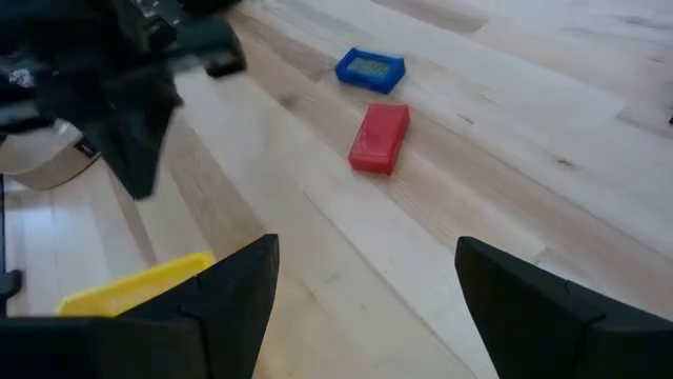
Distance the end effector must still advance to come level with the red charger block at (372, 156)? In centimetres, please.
In the gripper's forward direction, the gap from the tips to the red charger block at (372, 156) measures 16.5 centimetres.
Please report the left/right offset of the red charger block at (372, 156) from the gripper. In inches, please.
For the fingers to line up with the red charger block at (372, 156), the hand should shift 0.7 inches right.
